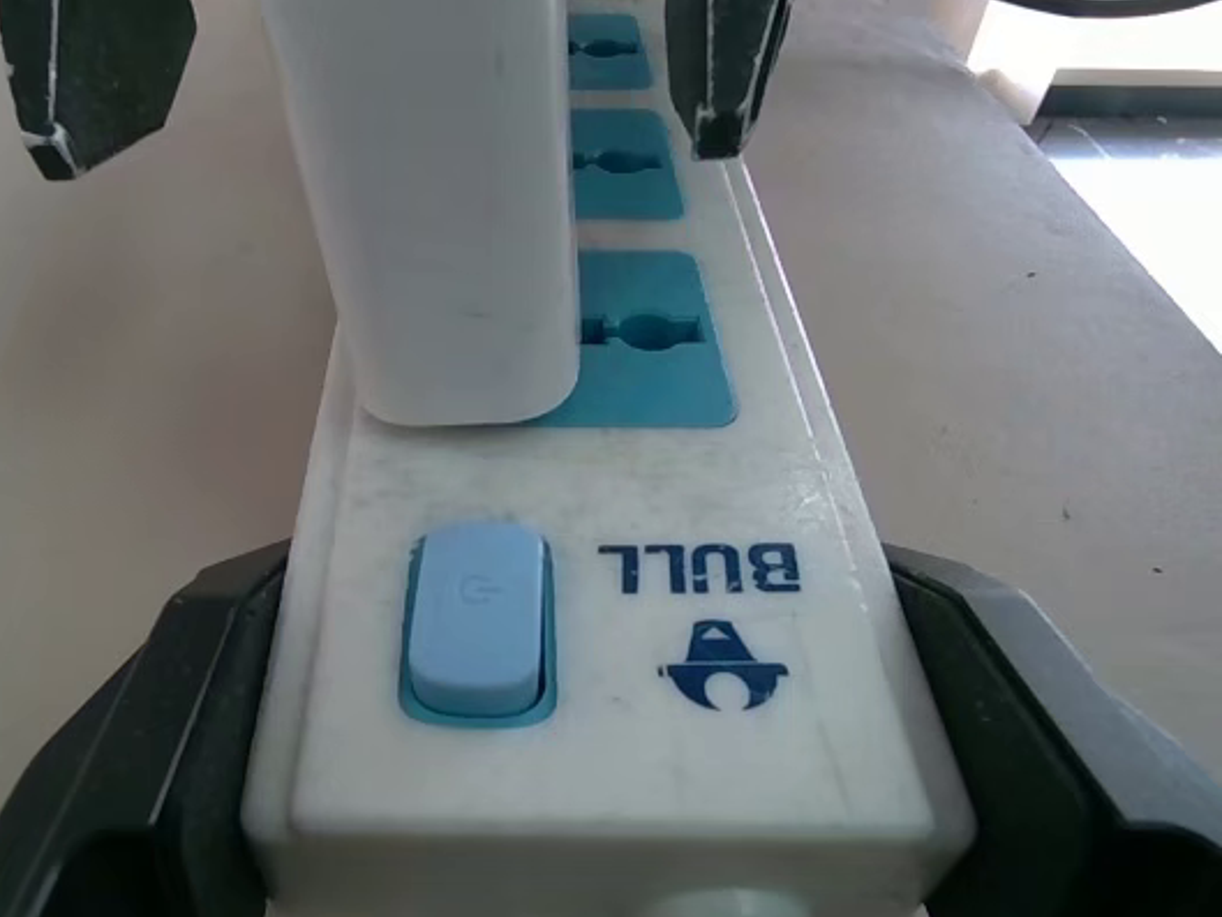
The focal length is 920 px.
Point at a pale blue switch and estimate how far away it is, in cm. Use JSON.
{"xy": [474, 647], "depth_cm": 7.5}
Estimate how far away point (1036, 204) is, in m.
0.18
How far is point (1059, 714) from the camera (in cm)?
6.5
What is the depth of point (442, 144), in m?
0.07
